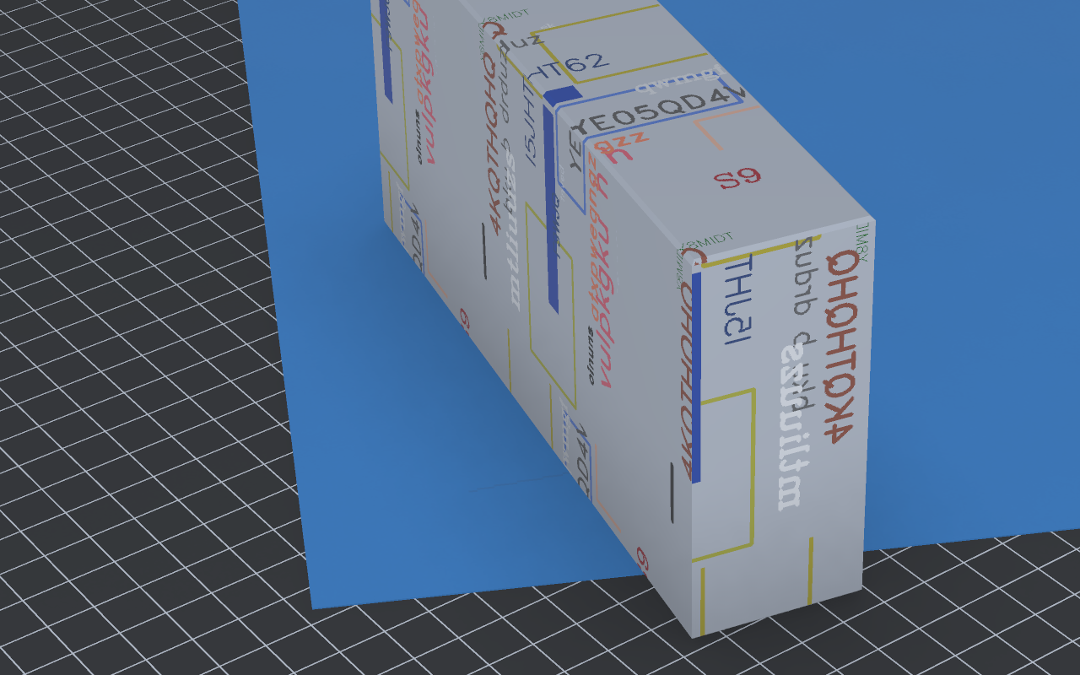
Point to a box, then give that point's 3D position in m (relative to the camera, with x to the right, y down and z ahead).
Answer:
[644,283], at (0.019, -0.010, 0.576)

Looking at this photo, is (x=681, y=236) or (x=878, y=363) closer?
(x=681, y=236)

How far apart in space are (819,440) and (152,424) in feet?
0.509

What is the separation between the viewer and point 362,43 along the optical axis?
802mm

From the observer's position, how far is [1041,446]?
0.647m

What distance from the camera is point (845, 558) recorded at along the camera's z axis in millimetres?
602

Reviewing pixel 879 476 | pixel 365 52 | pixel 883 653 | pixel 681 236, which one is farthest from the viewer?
pixel 365 52

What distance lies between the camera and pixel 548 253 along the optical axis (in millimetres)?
623

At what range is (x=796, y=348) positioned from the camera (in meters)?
0.570

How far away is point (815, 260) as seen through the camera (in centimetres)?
56.1

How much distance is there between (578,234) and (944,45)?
0.219 metres

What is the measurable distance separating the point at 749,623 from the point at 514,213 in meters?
0.098

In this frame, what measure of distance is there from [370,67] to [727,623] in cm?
24.1

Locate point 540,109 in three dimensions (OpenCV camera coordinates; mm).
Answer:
(0, -44, 607)

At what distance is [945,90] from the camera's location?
77.3 cm

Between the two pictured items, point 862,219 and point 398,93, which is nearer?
point 862,219

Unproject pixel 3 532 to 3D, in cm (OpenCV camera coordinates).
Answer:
(-10.8, 3.9, 63.3)

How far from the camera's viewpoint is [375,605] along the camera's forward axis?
2.001 ft
